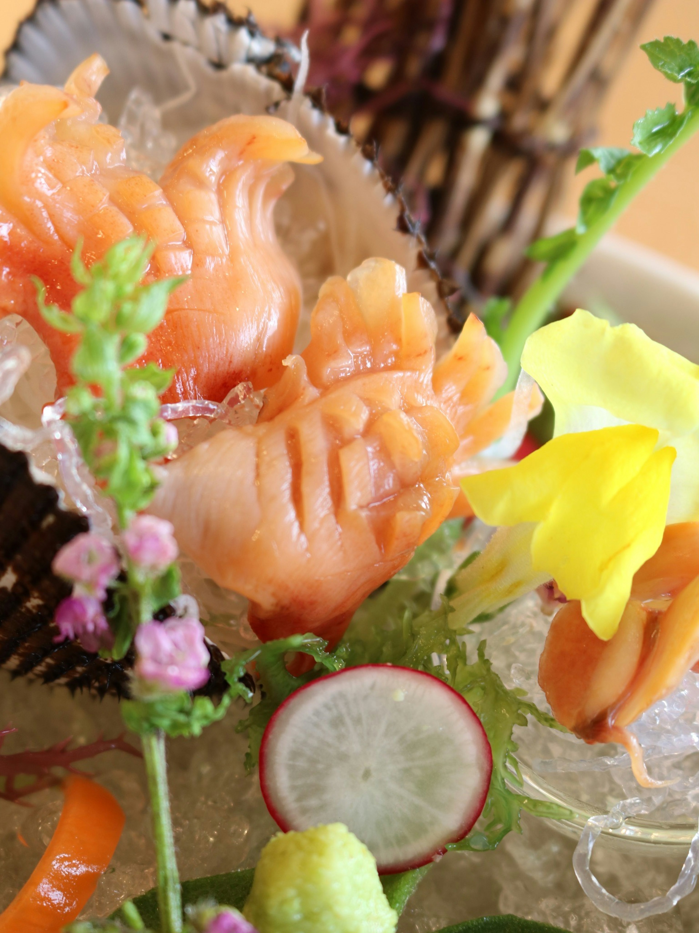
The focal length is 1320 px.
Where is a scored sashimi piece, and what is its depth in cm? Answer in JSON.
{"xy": [331, 463], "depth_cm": 14.9}
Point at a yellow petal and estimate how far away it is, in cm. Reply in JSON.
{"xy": [586, 512], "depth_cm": 14.7}
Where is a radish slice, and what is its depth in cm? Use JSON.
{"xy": [377, 761], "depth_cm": 15.1}
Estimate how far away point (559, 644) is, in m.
0.158
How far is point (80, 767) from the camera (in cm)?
18.0
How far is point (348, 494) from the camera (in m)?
0.148
